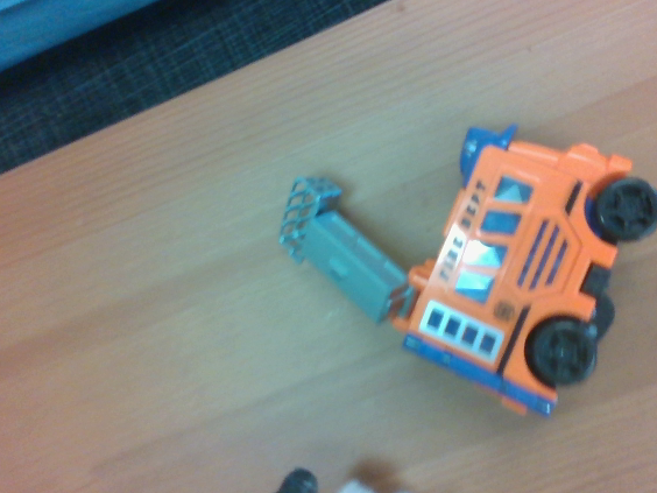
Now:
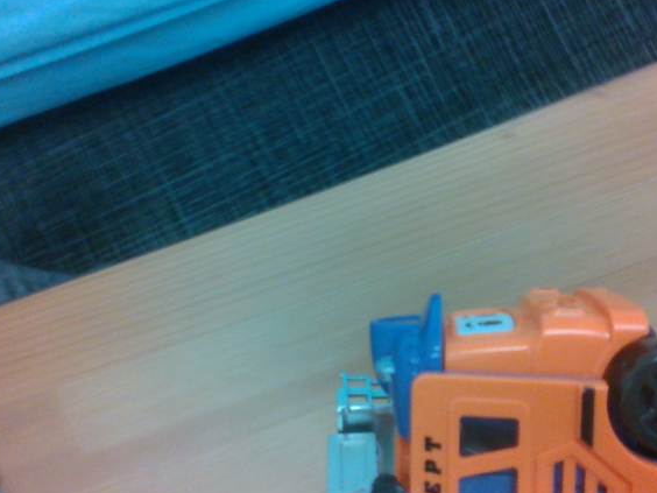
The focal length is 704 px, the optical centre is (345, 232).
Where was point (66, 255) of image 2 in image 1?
hidden
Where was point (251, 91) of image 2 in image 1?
[262, 18]
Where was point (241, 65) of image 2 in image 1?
out of view
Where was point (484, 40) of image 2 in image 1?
out of view
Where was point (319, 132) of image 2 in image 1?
hidden
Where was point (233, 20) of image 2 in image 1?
out of view
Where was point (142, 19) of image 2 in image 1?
out of view
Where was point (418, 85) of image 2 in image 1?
hidden
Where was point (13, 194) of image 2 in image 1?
[47, 129]
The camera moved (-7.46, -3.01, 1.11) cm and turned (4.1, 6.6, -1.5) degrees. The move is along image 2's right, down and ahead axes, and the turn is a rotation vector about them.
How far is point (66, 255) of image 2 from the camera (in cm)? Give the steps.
Match in image 1: hidden, so can't triangulate
Depth ≈ 78.1 cm
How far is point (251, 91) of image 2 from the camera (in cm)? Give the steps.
Match in image 1: (262, 18)
Lens distortion: small
Corrected for the turn = (262, 18) rotated by (-4.1, -6.6, 1.5) degrees = (186, 65)
Disparity in x = 186 - 251 = -65 px
Pixels from centre = 186 - 345 = -159 px
Depth = (focal length · move right - pixels from centre · move ahead) / disparity = (704 · (-7.46) - (-159) · 1.11) / (-65) = (-5251.84 - (-176.49)) / (-65) = -5075.35 / (-65) = 78.1 cm
